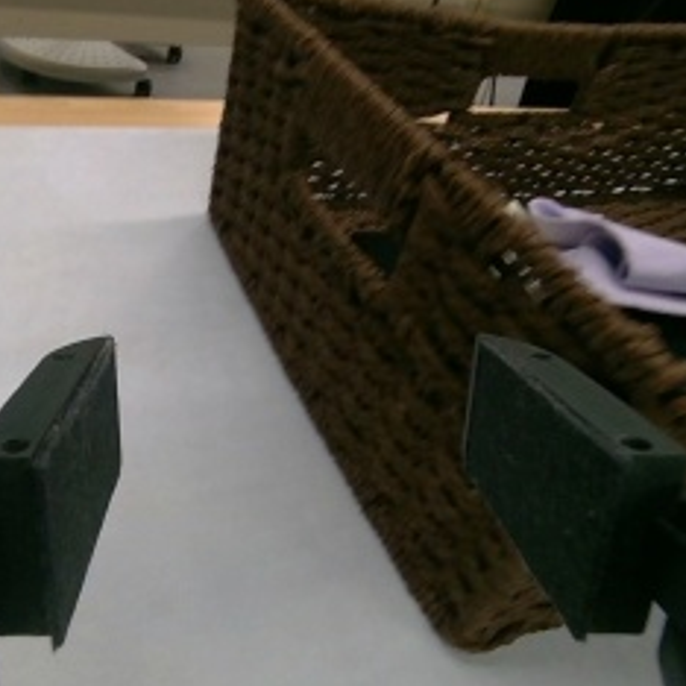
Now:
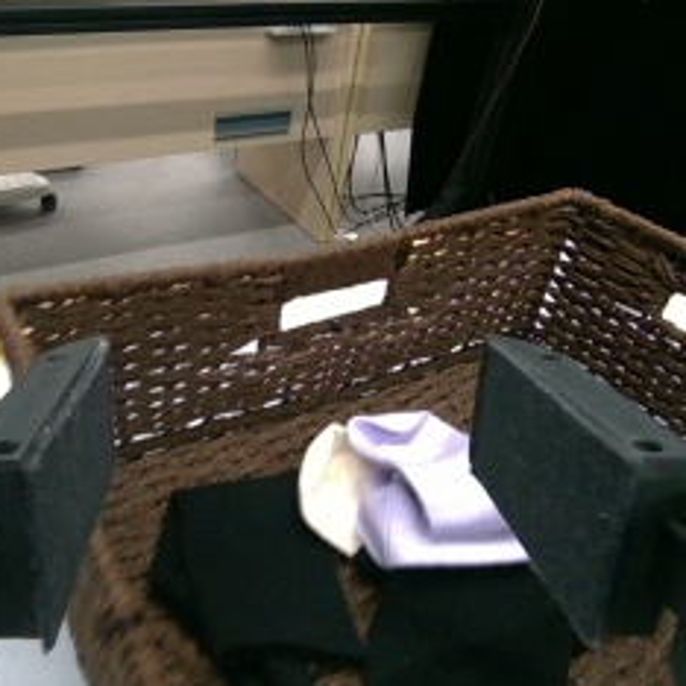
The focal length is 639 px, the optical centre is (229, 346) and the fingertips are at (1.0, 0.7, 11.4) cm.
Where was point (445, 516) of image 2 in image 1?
[648, 264]
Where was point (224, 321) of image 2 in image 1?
[426, 79]
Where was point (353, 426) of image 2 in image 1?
[534, 205]
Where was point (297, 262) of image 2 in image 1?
[512, 29]
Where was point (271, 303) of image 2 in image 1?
[475, 71]
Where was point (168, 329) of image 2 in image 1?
[374, 72]
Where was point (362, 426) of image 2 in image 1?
[542, 206]
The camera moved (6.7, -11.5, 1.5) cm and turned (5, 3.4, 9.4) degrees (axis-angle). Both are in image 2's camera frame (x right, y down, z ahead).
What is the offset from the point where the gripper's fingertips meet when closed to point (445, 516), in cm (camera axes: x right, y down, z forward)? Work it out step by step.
Match in image 1: (648, 264)
Lens distortion: small
Corrected for the turn = (648, 264) rotated by (-5, -3.4, -9.4) degrees = (578, 261)
Disparity in y = 261 - 516 = -255 px
Pixels from centre = 261 - 346 = -85 px
Depth = (focal length * move down - pixels from centre * move ahead) / disparity = (639 * (-11.5) - (-85) * 1.5) / (-255) = (-7348.5 - (-127.5)) / (-255) = -7221 / (-255) = 28.3 cm
Right of the camera: about 9.7 cm
Down from the camera: about 7.6 cm
From the fingertips = (right, down, depth) - fingertips = (9.7, 7.6, 28.3) - (1.0, 0.7, 11.4) = (8.7, 6.9, 16.9) cm
Is that point where the fingertips would close? no
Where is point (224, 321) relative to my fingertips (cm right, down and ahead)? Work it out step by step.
Match in image 1: (426, 79)
Lens distortion: small
Corrected for the turn = (426, 79) rotated by (-5, -3.4, -9.4) degrees = (340, 122)
Disparity in y = 122 - 321 = -199 px
Pixels from centre = 122 - 346 = -224 px
Depth = (focal length * move down - pixels from centre * move ahead) / disparity = (639 * (-11.5) - (-224) * 1.5) / (-199) = (-7348.5 - (-336)) / (-199) = -7012.5 / (-199) = 35.2 cm
Right of the camera = (x - centre x) * depth / focal length = (224 - 229) * 35.2 / 639 = -0.3 cm
Down from the camera = (y - centre y) * depth / focal length = (321 - 346) * 35.2 / 639 = -1.4 cm
From the fingertips = (right, down, depth) - fingertips = (-0.3, -1.4, 35.2) - (1.0, 0.7, 11.4) = (-1.3, -2.1, 23.8) cm
Is that point where the fingertips would close? no
